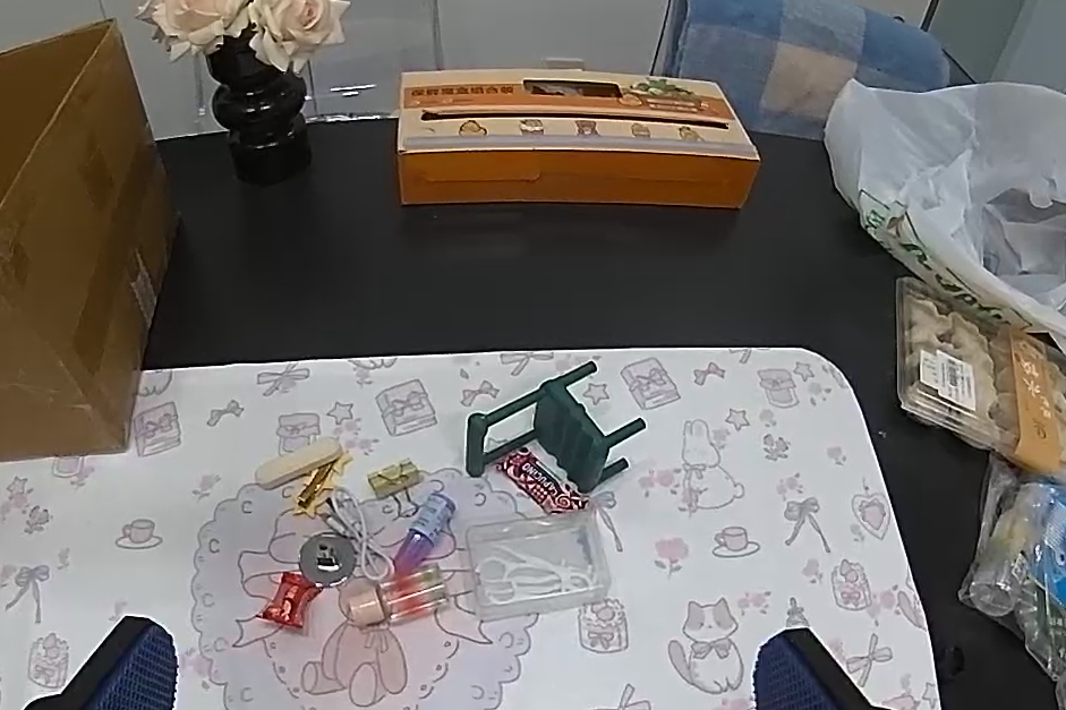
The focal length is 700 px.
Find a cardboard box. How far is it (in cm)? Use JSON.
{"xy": [475, 134], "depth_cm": 57.6}
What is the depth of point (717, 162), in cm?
58.0
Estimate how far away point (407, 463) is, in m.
0.477
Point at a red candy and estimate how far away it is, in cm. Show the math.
Position in the image: (526, 471)
Opposite edges: (505, 454), (573, 511)
Size in pixels = sqrt((573 - 505)**2 + (511 - 454)**2) = 89 px
True size ~ 6.0 cm
Depth = focal length * true size / size in pixels = 700 * 6.0 / 89 = 47.2 cm
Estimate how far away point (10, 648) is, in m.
0.400
